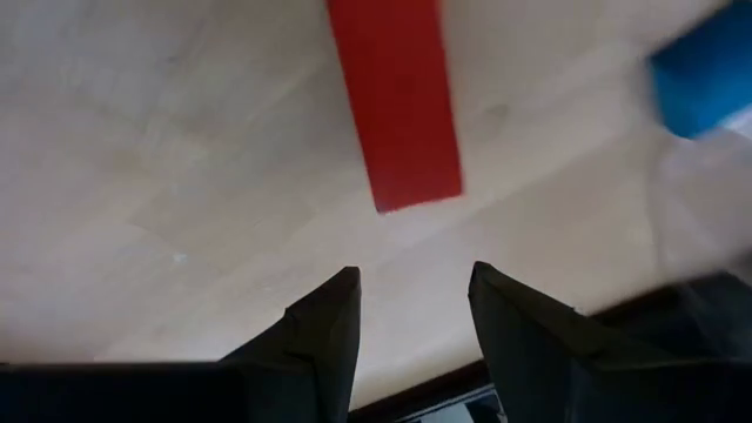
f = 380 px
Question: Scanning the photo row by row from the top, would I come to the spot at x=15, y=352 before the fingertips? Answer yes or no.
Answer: No.

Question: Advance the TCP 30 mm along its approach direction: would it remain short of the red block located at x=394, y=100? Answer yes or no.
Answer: No.

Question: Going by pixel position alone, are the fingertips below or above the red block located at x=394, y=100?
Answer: Below.

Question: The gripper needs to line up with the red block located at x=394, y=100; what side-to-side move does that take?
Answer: 7 mm left.

